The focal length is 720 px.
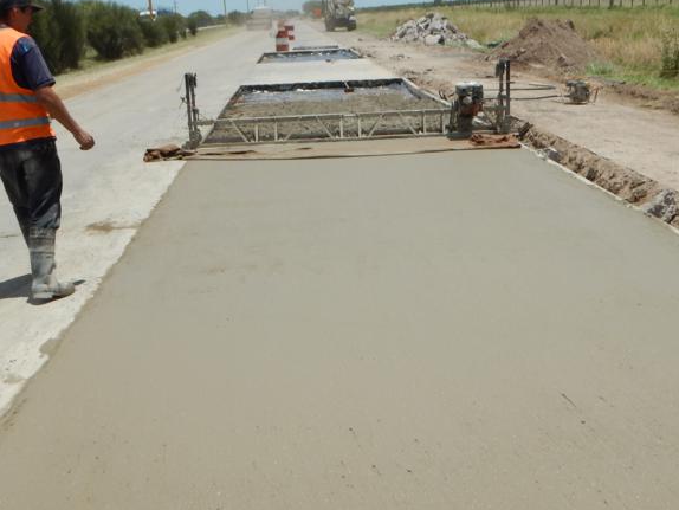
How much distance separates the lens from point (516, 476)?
2734 millimetres

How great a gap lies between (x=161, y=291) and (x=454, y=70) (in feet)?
55.4

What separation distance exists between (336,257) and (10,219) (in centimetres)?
351

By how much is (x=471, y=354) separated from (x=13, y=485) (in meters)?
2.14

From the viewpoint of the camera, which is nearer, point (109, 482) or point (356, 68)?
point (109, 482)

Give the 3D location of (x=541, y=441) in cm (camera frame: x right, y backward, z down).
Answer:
(82, -294, 76)

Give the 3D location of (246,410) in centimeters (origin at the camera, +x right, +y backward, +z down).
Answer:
(-41, -326, 69)

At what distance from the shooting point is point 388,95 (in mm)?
13933

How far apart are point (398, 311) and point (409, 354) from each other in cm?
55

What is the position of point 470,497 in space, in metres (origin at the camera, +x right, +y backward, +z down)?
(0.48, -2.62, 0.88)

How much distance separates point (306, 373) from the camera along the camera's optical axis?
355 centimetres

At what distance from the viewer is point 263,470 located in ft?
9.31

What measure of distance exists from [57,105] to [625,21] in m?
26.9

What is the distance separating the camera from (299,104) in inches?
531

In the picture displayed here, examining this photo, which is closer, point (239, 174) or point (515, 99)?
point (239, 174)

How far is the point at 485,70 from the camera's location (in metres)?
19.6

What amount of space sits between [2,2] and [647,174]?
236 inches

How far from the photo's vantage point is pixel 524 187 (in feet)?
23.1

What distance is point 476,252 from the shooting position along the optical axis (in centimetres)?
519

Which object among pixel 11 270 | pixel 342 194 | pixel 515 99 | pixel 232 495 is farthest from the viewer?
pixel 515 99

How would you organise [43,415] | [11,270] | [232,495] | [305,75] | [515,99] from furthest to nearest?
[305,75] > [515,99] > [11,270] > [43,415] > [232,495]

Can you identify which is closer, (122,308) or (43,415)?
(43,415)

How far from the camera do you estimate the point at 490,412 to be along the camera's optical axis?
3149 millimetres
